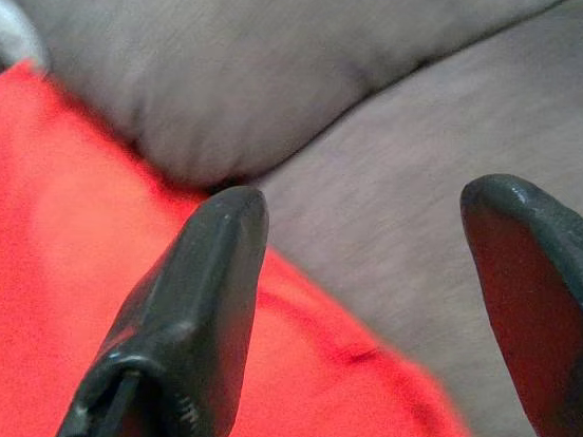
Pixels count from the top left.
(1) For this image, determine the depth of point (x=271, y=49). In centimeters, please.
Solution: Approximately 26.2 centimetres.
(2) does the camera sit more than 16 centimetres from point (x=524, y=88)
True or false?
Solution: true
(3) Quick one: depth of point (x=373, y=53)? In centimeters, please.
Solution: It's about 30.6 centimetres away.
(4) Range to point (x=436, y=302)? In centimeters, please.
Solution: I'd say 21.1 centimetres.
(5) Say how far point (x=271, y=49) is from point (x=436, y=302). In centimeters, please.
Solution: About 17.7 centimetres, straight-line.
